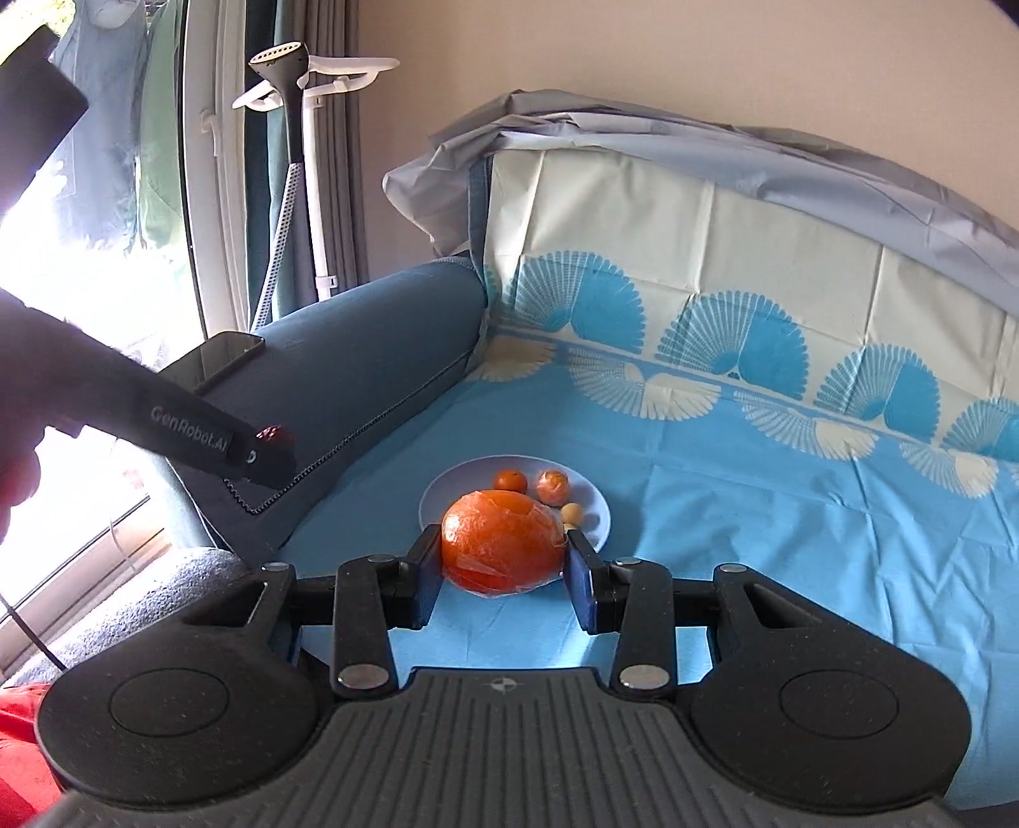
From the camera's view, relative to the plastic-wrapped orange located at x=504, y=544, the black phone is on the left.
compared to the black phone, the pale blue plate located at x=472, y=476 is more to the right in this shot.
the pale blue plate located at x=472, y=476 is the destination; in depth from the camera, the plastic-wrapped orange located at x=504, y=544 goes farther
